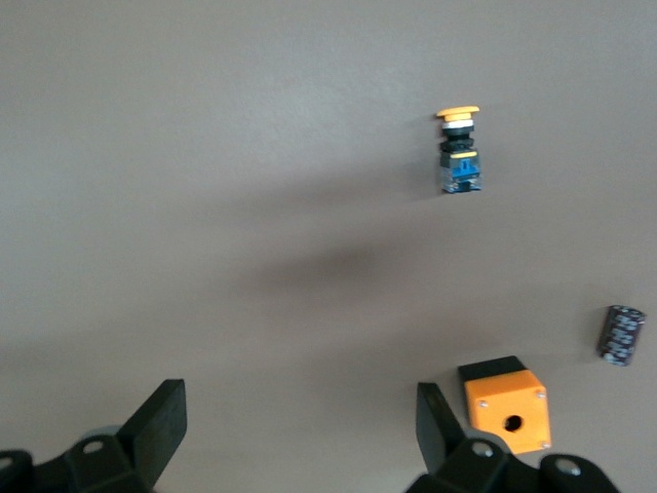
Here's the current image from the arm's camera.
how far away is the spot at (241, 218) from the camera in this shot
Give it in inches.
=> ~16.7 inches.
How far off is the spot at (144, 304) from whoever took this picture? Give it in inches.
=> ~17.7 inches.
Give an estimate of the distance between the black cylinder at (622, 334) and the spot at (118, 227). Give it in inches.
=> ~22.2 inches.
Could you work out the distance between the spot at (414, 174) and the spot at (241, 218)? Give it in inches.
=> ~7.4 inches.
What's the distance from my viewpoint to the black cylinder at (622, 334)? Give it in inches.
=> ~17.1 inches.
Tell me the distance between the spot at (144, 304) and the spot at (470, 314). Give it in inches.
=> ~14.7 inches.
